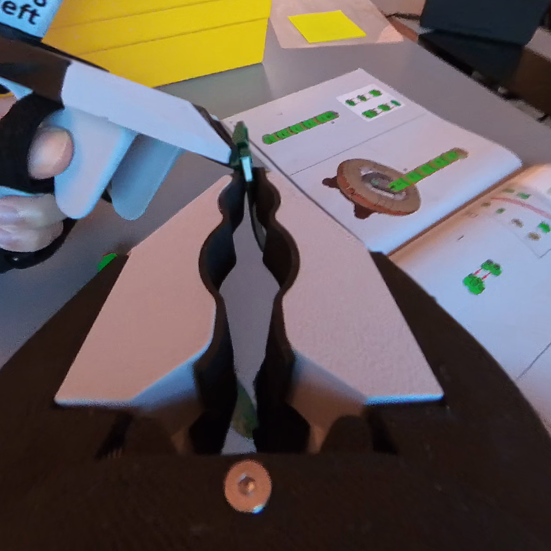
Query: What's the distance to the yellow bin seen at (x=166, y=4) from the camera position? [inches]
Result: 11.9 in
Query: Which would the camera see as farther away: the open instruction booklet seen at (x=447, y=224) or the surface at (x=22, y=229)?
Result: the open instruction booklet seen at (x=447, y=224)
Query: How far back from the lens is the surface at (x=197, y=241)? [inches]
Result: 3.9 in
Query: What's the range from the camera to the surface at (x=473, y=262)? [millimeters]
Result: 257 mm
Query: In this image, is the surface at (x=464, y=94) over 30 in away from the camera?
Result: nope
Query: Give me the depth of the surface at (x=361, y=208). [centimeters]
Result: 29.1 cm
